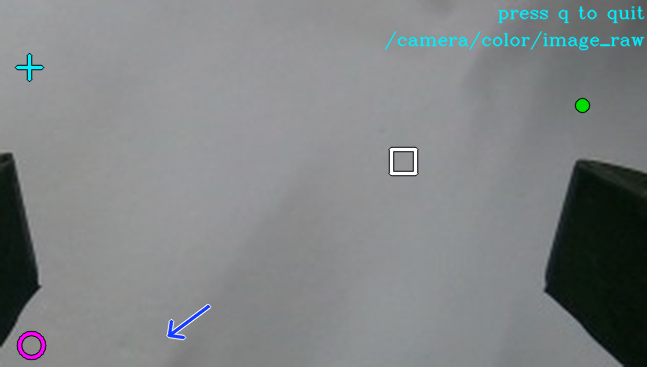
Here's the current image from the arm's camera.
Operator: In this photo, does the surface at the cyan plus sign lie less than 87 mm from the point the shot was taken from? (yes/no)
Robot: No
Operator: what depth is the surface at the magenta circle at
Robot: 147 mm
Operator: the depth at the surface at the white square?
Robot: 197 mm
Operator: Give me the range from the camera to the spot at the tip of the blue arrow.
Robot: 155 mm
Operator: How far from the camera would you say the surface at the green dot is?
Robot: 221 mm
